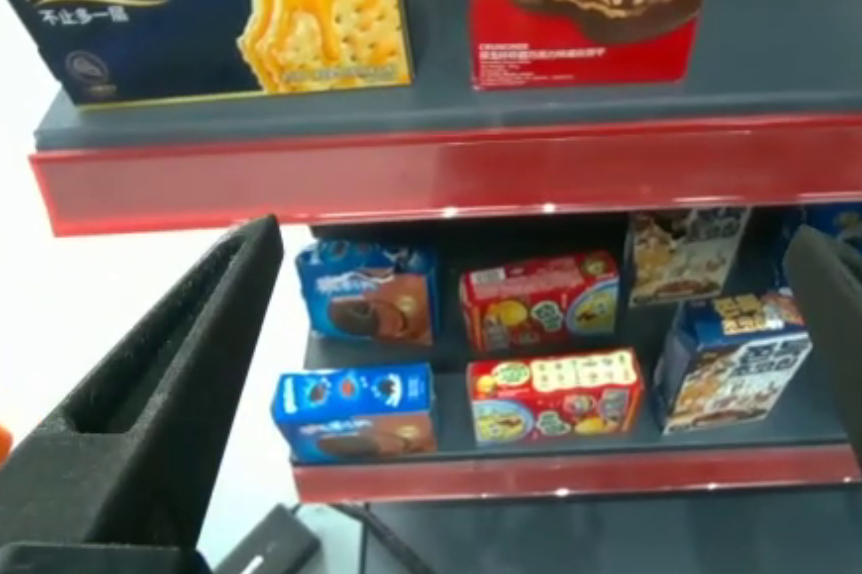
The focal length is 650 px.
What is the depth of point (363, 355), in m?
0.661
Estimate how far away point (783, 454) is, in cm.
60.5
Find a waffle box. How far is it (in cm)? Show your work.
Location: (567, 394)
Opposite edges: (473, 404), (642, 389)
Size in the image = sqrt((642 - 473)**2 + (404 - 389)**2) = 170 px
True size ~ 14.7 cm
Depth = focal length * true size / size in the image = 650 * 14.7 / 170 = 56.2 cm
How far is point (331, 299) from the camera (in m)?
0.636
